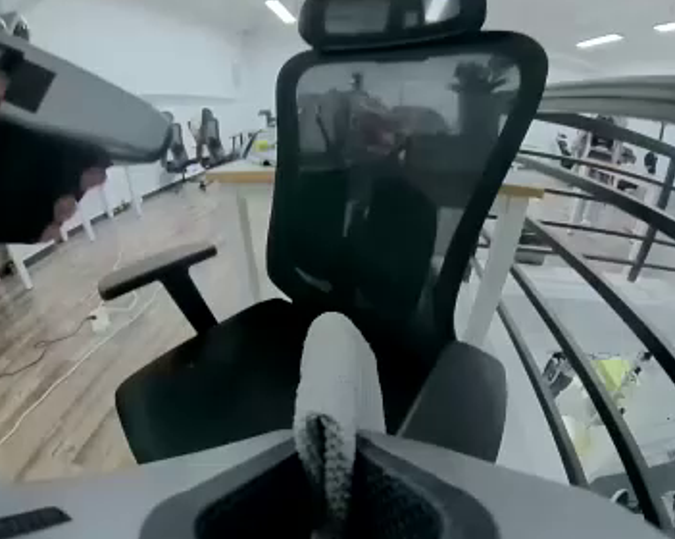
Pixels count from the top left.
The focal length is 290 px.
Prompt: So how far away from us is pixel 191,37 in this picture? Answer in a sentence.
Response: The estimated depth of pixel 191,37 from the camera is 3747 mm.

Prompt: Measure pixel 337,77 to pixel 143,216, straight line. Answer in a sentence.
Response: A string stretched from pixel 337,77 to pixel 143,216 would measure 3376 mm.

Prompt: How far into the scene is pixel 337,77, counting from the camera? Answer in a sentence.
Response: Pixel 337,77 sits 510 mm from the camera.

